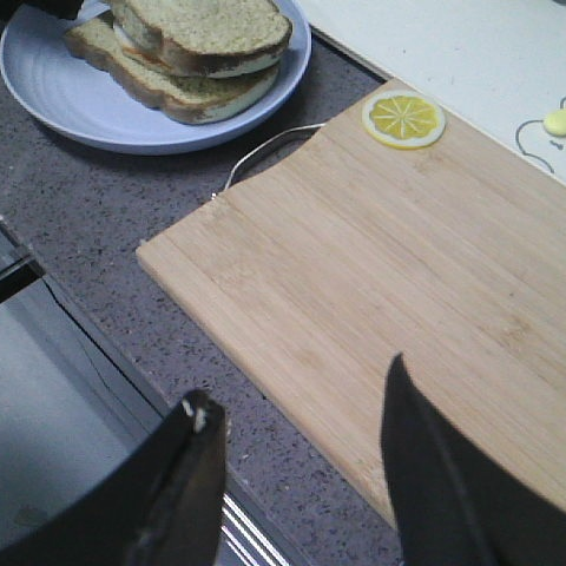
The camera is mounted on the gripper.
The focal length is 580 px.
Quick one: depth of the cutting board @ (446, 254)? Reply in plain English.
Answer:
The cutting board @ (446, 254) is at a depth of 0.352 metres.
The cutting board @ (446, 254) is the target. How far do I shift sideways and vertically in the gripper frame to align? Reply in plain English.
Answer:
To line the gripper up with the cutting board @ (446, 254) in its own frame, it should move 0.091 metres right and 0.044 metres down.
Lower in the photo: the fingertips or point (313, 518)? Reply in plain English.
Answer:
In the photo, point (313, 518) appears lower than the fingertips.
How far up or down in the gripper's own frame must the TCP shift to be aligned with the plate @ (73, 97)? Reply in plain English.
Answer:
The TCP, moving up or down in the gripper frame to center on the plate @ (73, 97), needs to go 0.039 metres up.
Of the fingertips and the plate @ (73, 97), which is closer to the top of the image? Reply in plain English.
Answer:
The plate @ (73, 97) is nearer the top of the image than the fingertips.
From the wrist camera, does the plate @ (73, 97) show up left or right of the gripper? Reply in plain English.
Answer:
In the photo, the plate @ (73, 97) is found to the left of the gripper.
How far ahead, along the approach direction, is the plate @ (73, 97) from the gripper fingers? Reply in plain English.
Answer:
Moving straight along its axis, the tool tip reaches the level of the plate @ (73, 97) after 0.348 metres.
